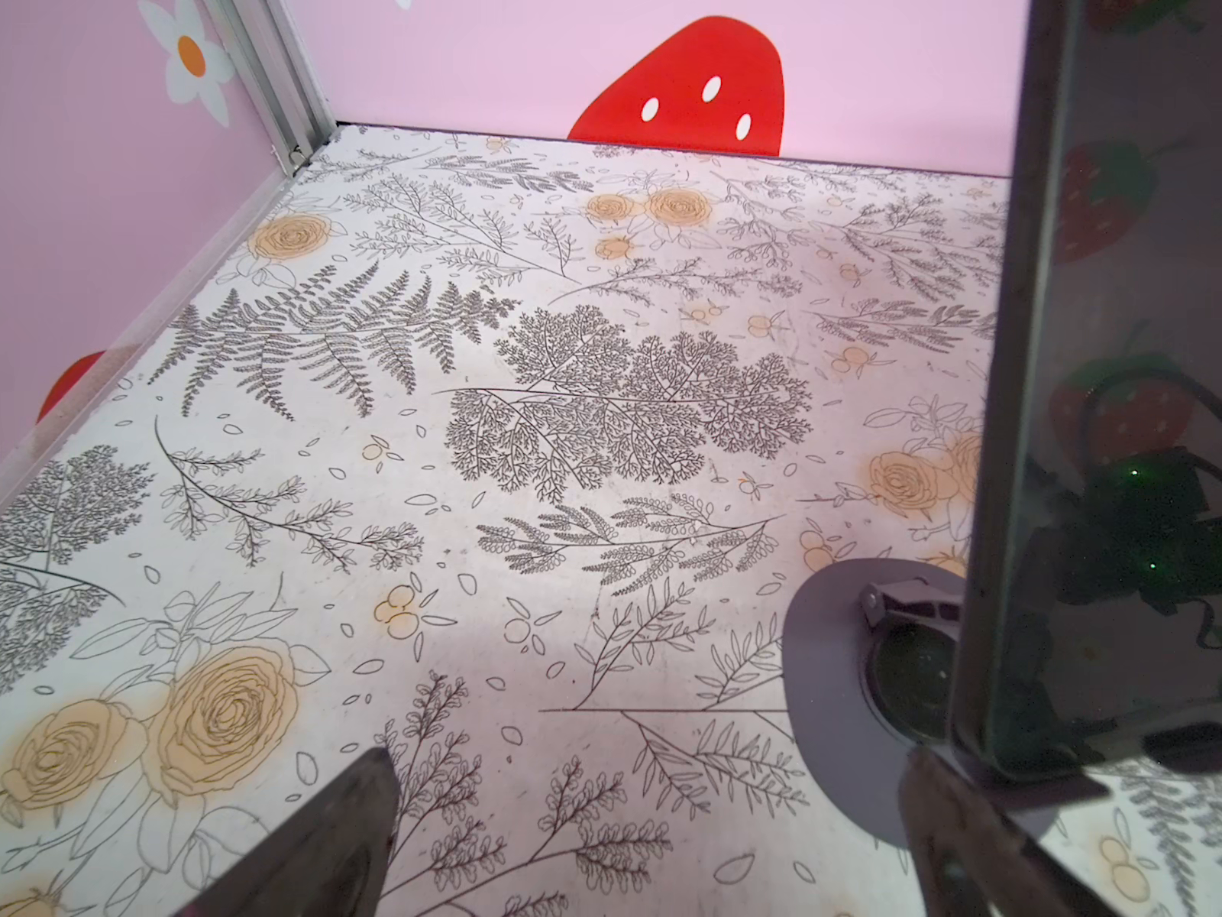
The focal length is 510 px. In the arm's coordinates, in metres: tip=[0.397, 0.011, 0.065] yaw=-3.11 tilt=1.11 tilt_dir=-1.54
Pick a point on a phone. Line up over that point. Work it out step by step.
Phone: at (1195, 374)
Spot straight below the gripper: (647, 817)
Offset right in the image ≈ 0.085 m
Offset up in the image ≈ 0.043 m
Image right, in the arm's axes = (cos(yaw), sin(yaw)) = (cos(-3.11), sin(-3.11)) = (-1.000, -0.032)
Image up, in the arm's axes = (-sin(yaw), cos(yaw)) = (0.032, -1.000)
Move = offset right × image right + offset up × image up = 0.085 × (-1.000, -0.032) + 0.043 × (0.032, -1.000) = (-0.084, -0.046) m
Target = tip + move = (0.397, 0.011) + (-0.084, -0.046) = (0.313, -0.035) m
Length of the move = √((-0.084)² + (-0.046)²) = 0.096 m
Lined up already (within 0.02 m)? 0.096 ≥ 0.02, so no
